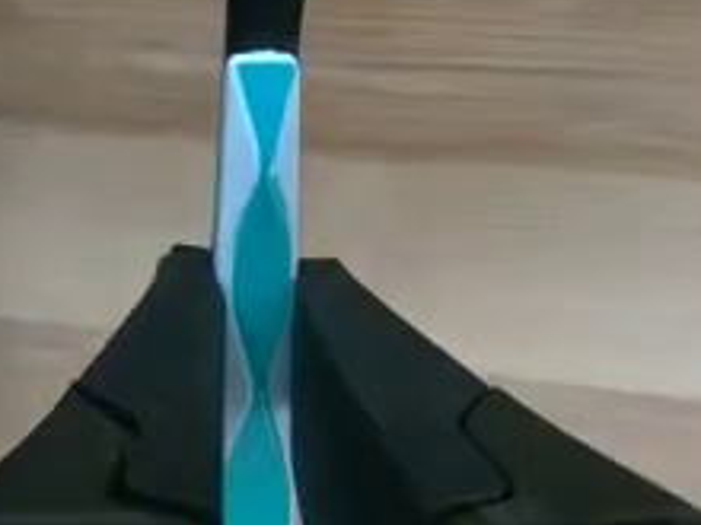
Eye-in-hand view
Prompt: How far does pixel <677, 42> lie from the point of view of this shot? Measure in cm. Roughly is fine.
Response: 13 cm or so.

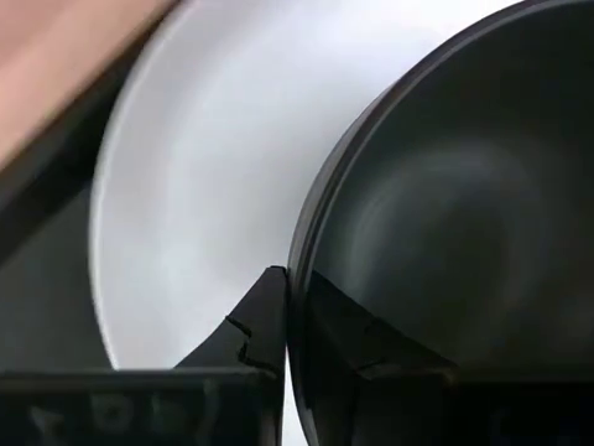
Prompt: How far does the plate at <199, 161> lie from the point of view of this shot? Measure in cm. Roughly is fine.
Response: 17 cm or so.

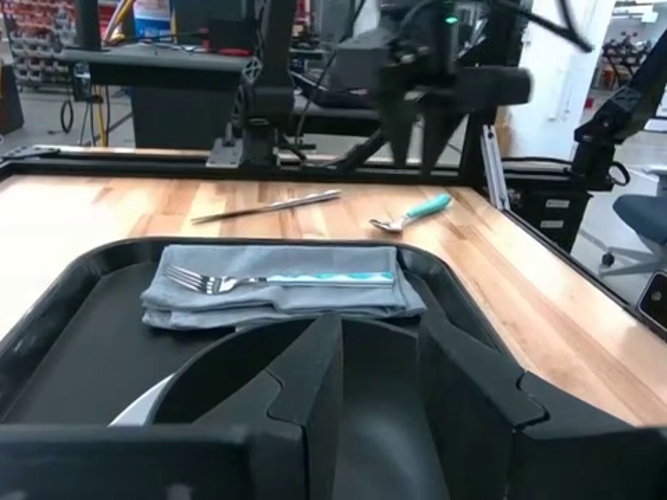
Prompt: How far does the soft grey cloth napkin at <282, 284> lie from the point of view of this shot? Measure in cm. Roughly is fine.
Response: 40 cm or so.

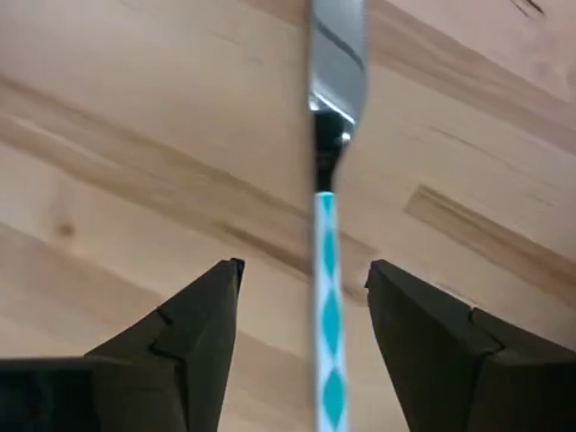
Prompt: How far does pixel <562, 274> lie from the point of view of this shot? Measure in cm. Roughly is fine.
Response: 15 cm or so.

